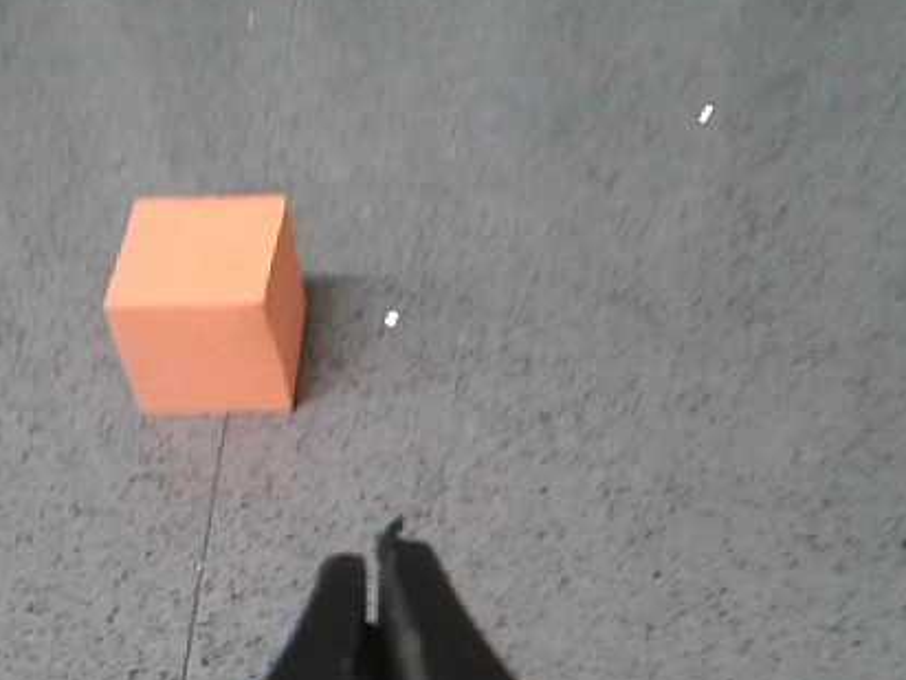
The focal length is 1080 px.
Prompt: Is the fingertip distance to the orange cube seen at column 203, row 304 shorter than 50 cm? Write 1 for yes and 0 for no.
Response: 1

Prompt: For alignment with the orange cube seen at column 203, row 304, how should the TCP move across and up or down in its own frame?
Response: 6.0 cm to the left, then 5.4 cm down

